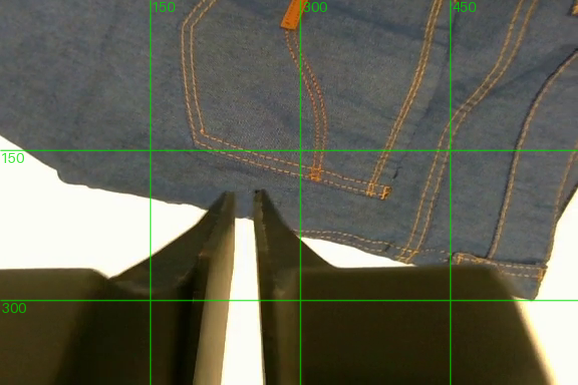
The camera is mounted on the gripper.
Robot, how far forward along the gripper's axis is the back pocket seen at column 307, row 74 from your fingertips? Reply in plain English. Measured along the approach axis, the fingertips are short of the back pocket seen at column 307, row 74 by 10.7 cm.
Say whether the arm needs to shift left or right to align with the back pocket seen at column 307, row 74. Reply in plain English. With the gripper as reference, the back pocket seen at column 307, row 74 sits to the right.
